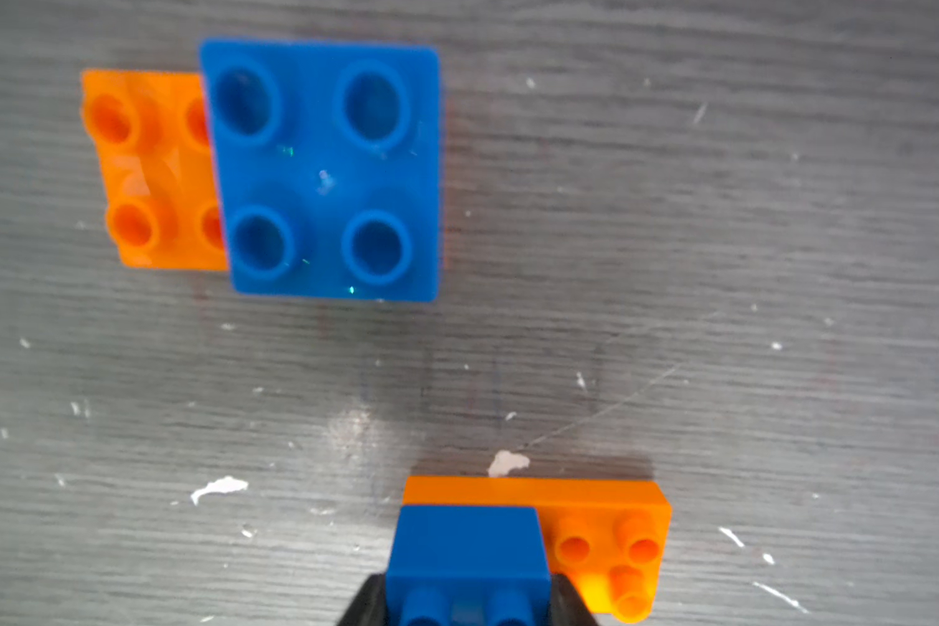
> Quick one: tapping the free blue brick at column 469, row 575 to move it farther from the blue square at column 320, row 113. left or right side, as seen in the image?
Left.
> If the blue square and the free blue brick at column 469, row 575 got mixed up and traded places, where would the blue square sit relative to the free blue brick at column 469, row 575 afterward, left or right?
Right.
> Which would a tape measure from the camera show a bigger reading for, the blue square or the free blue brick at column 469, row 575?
The free blue brick.
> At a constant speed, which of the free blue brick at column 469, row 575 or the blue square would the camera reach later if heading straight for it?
The free blue brick.
